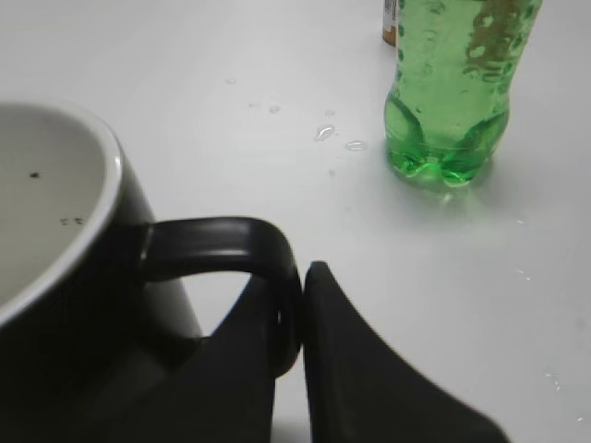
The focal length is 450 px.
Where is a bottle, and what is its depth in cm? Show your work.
Location: (460, 46)
Opposite edges: (396, 80), (508, 94)
Size in the image = √((508 - 396)² + (94 - 80)²) = 113 px
True size ≈ 5.2 cm
Depth = focal length × true size / size in the image = 450 × 5.2 / 113 = 20.7 cm
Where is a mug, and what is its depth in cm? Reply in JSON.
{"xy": [87, 294], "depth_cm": 7.0}
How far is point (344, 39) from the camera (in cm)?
37.9
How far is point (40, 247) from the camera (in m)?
0.12
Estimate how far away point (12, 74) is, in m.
0.39
